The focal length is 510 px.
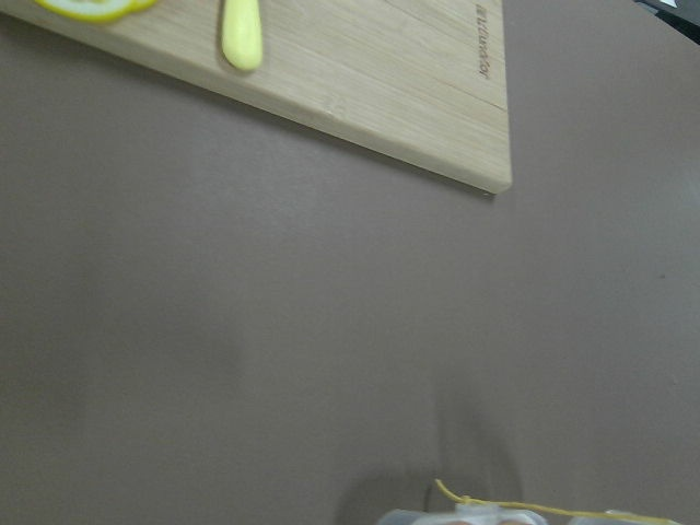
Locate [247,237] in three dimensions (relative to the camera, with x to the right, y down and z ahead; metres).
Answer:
(-0.056, -0.015, 0.280)

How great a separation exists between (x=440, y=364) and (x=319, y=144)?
157 mm

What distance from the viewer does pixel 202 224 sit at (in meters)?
0.27

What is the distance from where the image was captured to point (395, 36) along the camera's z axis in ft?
1.16

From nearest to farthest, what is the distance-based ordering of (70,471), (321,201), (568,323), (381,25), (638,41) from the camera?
(70,471)
(321,201)
(381,25)
(568,323)
(638,41)

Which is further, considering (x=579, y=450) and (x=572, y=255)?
(x=572, y=255)

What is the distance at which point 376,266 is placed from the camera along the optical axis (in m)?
0.32

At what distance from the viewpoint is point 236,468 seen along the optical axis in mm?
246

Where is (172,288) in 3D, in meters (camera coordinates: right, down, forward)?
(-0.089, 0.011, 0.253)

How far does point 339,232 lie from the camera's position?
0.31m

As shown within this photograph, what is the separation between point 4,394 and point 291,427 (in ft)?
0.42

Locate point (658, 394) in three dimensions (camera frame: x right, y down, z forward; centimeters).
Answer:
(25.3, 10.6, 41.6)

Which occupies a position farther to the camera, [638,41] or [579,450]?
[638,41]

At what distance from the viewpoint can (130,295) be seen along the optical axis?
24.3 centimetres

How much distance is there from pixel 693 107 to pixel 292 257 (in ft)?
1.84

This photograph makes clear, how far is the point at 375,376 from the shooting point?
0.969 feet

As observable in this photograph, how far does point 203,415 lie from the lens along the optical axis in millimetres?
245

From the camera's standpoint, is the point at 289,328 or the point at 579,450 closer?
the point at 289,328

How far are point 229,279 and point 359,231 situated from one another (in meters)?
0.09

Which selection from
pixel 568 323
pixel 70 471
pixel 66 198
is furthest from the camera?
pixel 568 323

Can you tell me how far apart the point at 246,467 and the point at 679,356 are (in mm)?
393

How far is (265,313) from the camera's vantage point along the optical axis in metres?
0.27

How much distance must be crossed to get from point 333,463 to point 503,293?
172 mm
